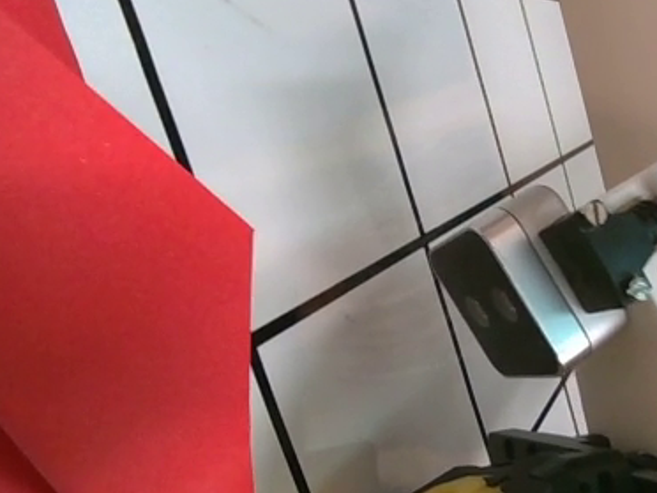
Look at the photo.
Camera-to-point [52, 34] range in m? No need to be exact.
0.14
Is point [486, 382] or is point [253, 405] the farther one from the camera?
point [486, 382]
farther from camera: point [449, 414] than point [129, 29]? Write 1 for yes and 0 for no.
1
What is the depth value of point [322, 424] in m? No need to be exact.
0.18
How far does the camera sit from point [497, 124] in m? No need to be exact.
0.33
